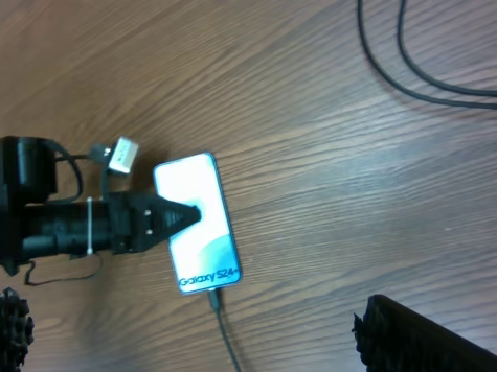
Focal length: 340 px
**Question:** How far ahead of your fingertips is the phone at pixel [202, 249], counting only the way the gripper faces? Give it in centimetres. Round it.
**Answer:** 27

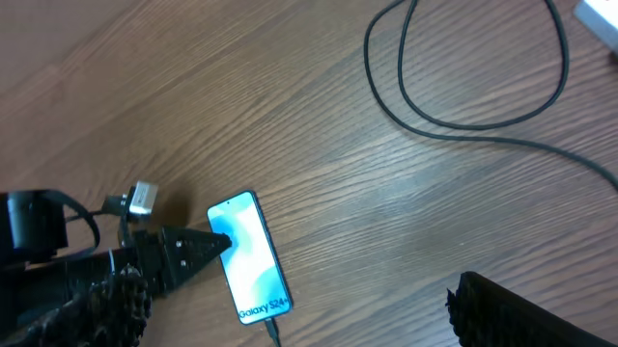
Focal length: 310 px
**Question:** How far ahead of your fingertips is the phone at pixel [256, 283], counting only the way the gripper faces? Give it in centimetres. Round it.
**Answer:** 23

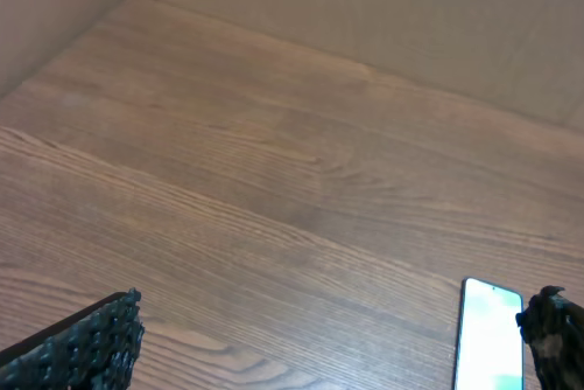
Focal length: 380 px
**Question:** How far ahead of your fingertips is the phone at pixel [490, 341], counting only the way the gripper faces? Give it in centimetres. Round it.
**Answer:** 25

